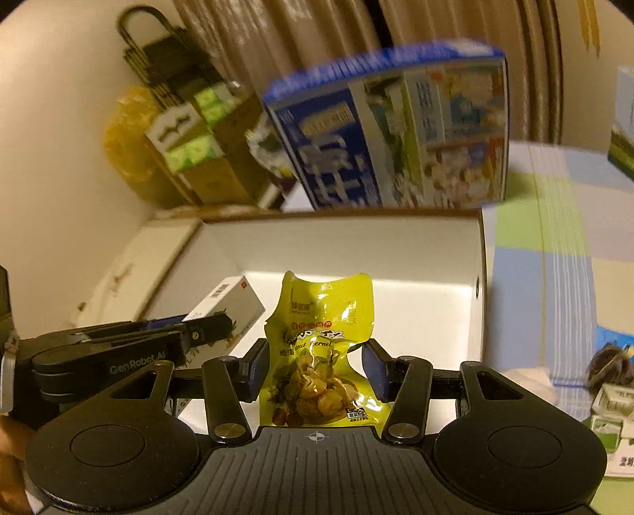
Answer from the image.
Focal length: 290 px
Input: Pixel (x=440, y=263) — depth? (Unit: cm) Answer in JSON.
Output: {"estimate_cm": 29.9}
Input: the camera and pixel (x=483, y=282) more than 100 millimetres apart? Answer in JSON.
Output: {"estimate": true}
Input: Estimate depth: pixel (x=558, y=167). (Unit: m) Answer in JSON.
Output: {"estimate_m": 0.370}
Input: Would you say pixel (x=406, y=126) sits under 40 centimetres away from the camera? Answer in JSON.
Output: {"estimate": true}
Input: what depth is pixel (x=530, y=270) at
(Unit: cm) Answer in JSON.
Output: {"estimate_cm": 29.4}
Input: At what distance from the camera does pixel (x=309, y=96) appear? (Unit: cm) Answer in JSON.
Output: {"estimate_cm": 26.9}
